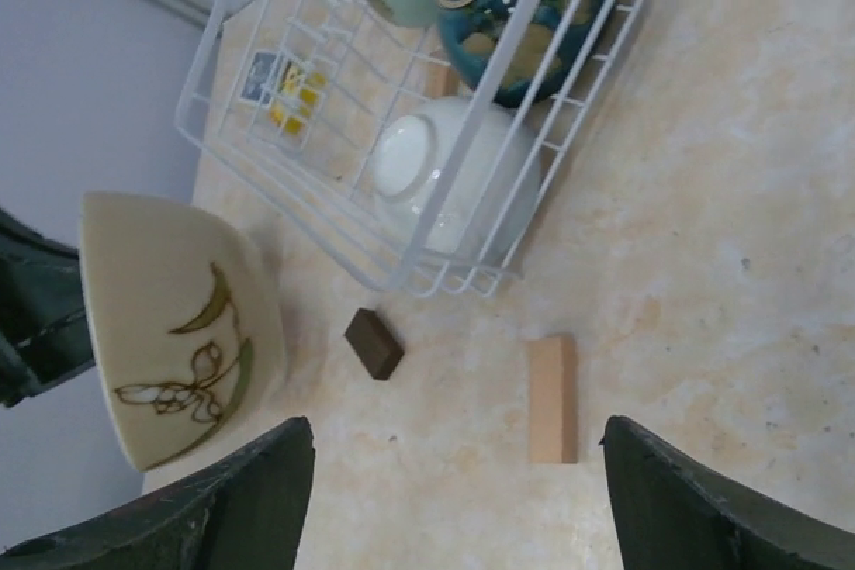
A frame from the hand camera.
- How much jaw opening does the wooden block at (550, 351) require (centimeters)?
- 2.8 cm
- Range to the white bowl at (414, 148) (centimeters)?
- 36.3 cm
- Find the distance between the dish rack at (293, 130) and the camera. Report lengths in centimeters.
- 64.3 cm
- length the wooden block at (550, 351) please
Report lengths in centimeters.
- 7.4 cm
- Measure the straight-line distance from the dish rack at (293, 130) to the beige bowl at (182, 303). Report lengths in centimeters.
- 48.1 cm
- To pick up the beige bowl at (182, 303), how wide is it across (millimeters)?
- 72 mm
